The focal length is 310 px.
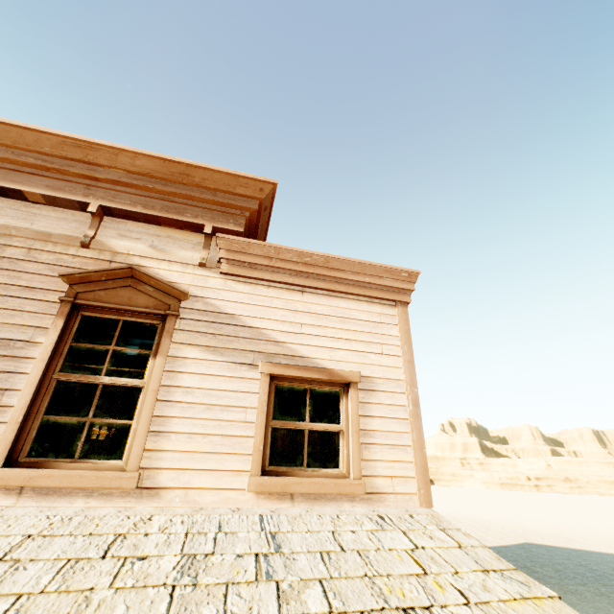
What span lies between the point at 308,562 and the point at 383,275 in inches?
139

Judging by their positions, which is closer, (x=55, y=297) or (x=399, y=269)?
(x=55, y=297)

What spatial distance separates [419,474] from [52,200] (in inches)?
222

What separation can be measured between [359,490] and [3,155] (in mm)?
5722

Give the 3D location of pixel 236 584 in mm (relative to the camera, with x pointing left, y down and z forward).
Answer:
(452, 1779, 1967)

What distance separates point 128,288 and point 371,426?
341 centimetres

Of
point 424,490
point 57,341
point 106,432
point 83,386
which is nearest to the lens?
point 57,341

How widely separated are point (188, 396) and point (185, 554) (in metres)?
1.47

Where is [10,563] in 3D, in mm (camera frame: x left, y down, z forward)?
(1904, 1646, 1969)

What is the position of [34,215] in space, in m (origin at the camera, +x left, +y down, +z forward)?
(3.43, -1.15, 3.86)

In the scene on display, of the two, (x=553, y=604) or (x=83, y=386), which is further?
(x=83, y=386)

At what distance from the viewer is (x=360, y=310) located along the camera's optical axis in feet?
14.5

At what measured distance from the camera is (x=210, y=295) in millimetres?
3969

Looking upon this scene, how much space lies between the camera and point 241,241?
4219 millimetres

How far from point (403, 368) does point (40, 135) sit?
17.9 feet

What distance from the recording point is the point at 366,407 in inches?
151

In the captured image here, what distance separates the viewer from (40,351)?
3209 millimetres

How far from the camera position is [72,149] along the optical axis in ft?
12.6

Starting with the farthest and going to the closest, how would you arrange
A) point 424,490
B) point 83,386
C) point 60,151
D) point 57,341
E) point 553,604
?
point 83,386 > point 60,151 > point 424,490 > point 57,341 > point 553,604

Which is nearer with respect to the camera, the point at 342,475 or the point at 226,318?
the point at 342,475

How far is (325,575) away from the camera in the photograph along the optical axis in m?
2.14

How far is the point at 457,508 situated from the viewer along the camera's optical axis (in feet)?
126

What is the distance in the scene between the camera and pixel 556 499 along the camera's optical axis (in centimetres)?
5922
